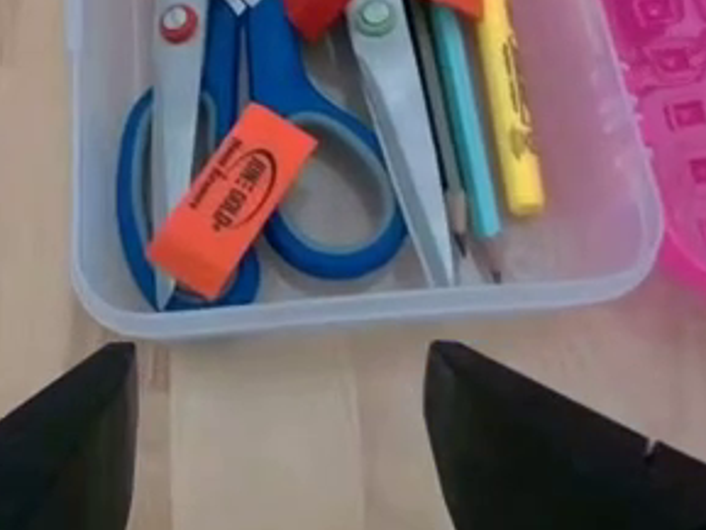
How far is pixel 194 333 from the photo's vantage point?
16.9cm

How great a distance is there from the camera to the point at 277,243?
0.652 ft

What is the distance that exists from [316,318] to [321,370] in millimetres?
35

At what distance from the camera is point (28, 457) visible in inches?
2.63

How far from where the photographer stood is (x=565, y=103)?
0.21 m

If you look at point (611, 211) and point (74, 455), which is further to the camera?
point (611, 211)

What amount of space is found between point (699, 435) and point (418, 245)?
8.0 cm

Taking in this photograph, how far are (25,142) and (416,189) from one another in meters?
0.11

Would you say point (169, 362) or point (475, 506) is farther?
point (169, 362)

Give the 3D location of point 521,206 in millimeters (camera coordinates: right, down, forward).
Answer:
(42, -15, 214)

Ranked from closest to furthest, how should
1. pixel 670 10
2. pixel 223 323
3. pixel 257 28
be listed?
pixel 223 323 → pixel 257 28 → pixel 670 10

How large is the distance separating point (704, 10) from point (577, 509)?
0.677ft

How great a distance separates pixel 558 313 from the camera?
0.705 feet

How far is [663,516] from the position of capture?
2.65 inches

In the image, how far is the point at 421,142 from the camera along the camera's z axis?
0.21 metres

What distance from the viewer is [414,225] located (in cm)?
20.5

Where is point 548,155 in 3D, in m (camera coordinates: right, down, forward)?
(0.049, -0.029, 0.219)

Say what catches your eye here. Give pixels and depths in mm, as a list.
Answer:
- box (494, 299): 176 mm
